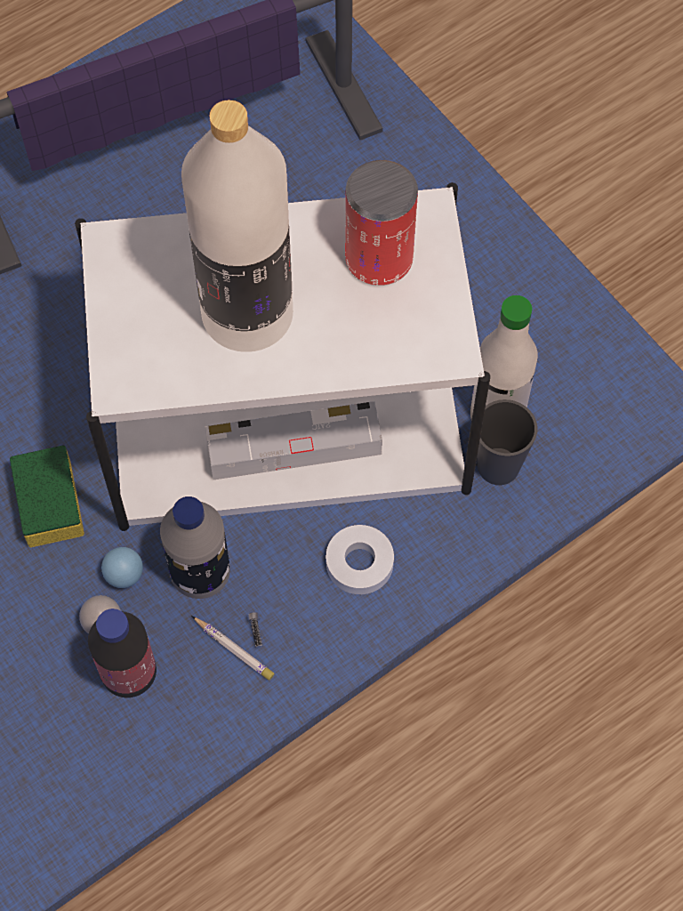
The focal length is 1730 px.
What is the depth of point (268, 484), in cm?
185.3
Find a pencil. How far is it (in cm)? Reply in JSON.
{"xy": [235, 649], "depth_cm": 178.1}
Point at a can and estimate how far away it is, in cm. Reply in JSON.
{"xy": [380, 221], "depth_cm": 156.6}
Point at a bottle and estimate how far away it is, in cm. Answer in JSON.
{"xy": [239, 231], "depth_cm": 145.2}
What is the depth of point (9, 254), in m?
1.979
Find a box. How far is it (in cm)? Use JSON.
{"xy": [293, 440], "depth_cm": 183.4}
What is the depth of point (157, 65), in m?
1.890
